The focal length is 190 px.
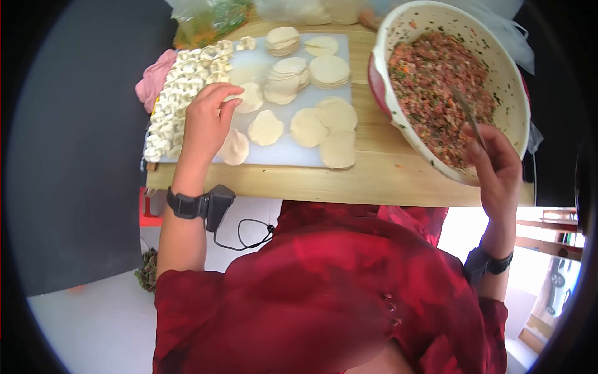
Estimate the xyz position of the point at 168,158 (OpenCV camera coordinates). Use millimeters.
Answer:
(-276, -61, 339)

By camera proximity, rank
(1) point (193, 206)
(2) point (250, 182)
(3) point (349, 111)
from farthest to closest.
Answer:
(2) point (250, 182) → (3) point (349, 111) → (1) point (193, 206)

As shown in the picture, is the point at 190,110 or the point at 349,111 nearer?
the point at 190,110

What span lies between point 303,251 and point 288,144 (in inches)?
7.15

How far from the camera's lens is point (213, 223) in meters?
0.273

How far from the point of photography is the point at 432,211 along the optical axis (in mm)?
456

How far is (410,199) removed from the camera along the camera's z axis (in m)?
0.301

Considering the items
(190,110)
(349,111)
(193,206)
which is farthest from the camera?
(349,111)

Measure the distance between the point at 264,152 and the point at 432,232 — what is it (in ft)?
1.624

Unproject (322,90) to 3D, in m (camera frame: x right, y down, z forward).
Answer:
(0.044, -0.174, 0.312)

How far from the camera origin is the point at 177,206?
23.3 centimetres

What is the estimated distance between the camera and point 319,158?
306 millimetres

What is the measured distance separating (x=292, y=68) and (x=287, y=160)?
16.8cm

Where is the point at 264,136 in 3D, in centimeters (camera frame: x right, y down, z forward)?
(-5.8, -8.7, 31.9)

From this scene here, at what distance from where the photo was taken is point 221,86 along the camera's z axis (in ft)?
0.770

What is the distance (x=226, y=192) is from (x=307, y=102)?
7.99 inches

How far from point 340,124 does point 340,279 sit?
0.236 metres

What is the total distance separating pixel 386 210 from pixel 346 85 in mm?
273

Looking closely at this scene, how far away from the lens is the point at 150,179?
38.7 cm

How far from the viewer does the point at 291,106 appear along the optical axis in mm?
317

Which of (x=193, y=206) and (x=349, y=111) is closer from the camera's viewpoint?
(x=193, y=206)

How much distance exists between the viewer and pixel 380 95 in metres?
0.205
